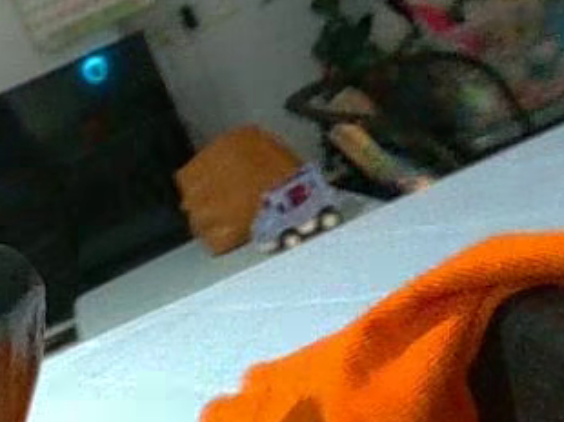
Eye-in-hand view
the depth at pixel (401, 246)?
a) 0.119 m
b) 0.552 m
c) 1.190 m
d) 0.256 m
b
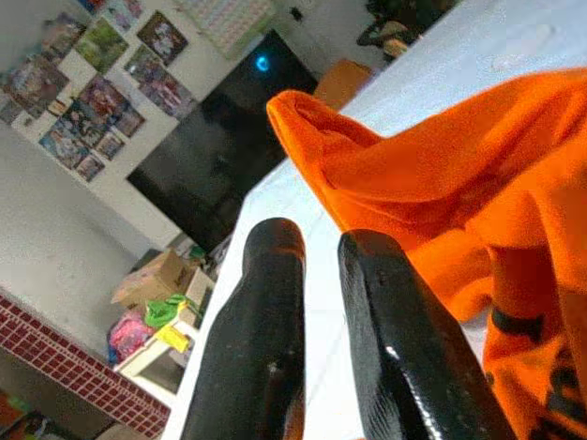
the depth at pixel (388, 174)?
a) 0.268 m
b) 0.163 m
b
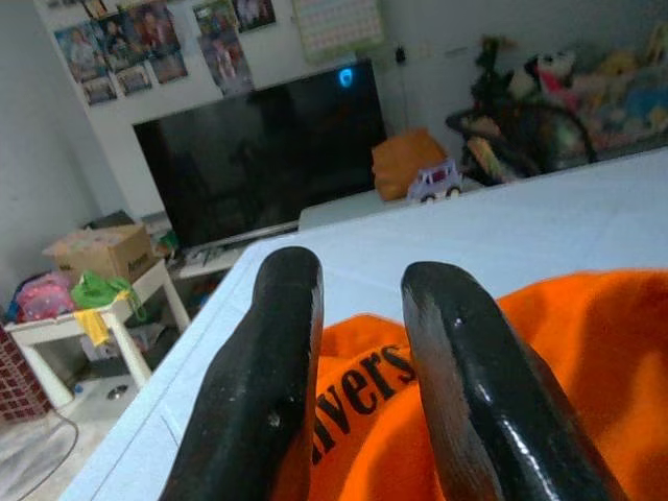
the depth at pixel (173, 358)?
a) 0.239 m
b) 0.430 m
b
